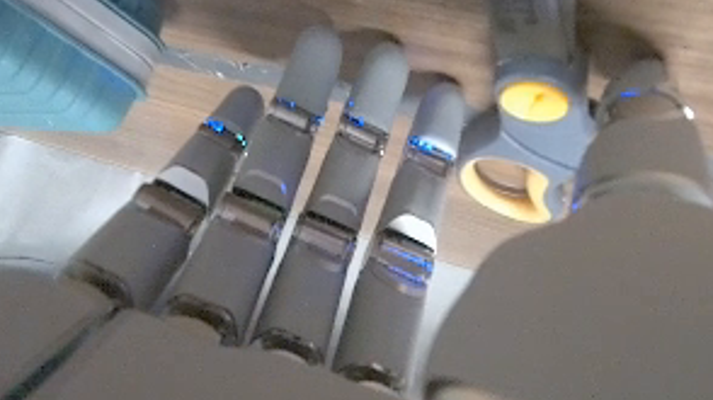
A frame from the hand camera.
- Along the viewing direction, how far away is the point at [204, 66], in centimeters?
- Around 22.6 cm.
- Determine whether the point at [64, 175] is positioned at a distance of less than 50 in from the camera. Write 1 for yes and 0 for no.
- 1
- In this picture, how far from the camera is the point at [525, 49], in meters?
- Close to 0.126 m.
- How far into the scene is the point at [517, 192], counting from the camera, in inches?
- About 9.1 in.
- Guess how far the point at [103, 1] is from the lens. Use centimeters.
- That's 15.7 cm.
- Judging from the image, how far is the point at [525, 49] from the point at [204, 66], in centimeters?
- Just about 14.5 cm.
